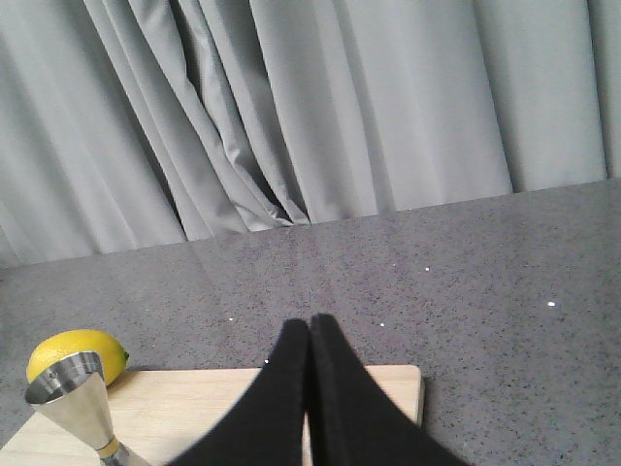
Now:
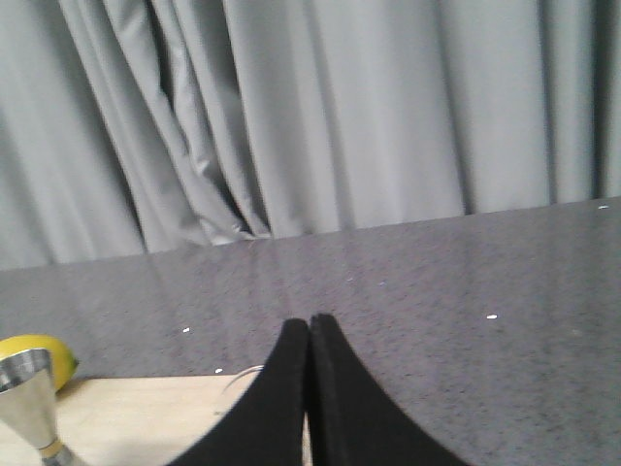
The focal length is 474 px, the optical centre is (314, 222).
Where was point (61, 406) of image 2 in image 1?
[116, 398]
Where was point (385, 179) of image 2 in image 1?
[426, 158]
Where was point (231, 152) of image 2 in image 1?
[266, 138]
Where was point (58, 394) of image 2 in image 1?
[113, 386]
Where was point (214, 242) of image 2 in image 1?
[252, 228]
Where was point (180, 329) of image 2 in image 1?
[225, 318]
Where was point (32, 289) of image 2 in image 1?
[77, 280]
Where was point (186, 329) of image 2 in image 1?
[231, 318]
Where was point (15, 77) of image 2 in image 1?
[47, 70]
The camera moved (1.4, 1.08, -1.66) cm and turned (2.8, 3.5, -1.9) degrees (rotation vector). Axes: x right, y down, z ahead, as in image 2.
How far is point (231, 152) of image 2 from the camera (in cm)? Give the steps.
In image 1: (266, 138)
Lens distortion: small
Without the rotation = (266, 138) rotated by (-2.8, -3.5, 1.9) degrees = (239, 159)
Parallax in x = 239 − 231 = 8 px, too small to triangulate
Estimated depth ≈ 69.3 cm
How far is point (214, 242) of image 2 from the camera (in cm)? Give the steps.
In image 1: (252, 228)
Lens distortion: small
Without the rotation = (252, 228) rotated by (-2.8, -3.5, 1.9) degrees = (222, 249)
Parallax in x = 222 − 214 = 8 px, too small to triangulate
Estimated depth ≈ 78.9 cm
